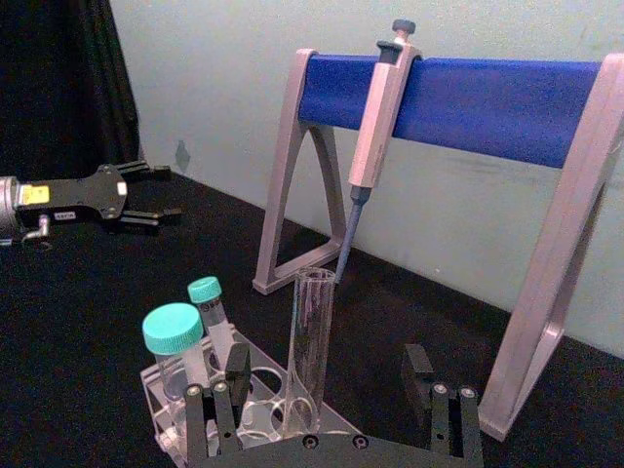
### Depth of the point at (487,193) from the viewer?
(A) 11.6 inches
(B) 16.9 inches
(B) 16.9 inches

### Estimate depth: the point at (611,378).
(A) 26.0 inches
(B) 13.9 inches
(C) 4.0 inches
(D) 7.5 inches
(B) 13.9 inches

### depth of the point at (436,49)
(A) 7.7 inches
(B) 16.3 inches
(B) 16.3 inches

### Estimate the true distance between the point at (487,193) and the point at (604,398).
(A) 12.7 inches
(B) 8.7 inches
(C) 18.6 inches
(B) 8.7 inches

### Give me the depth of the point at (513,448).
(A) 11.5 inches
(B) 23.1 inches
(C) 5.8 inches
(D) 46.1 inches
(A) 11.5 inches

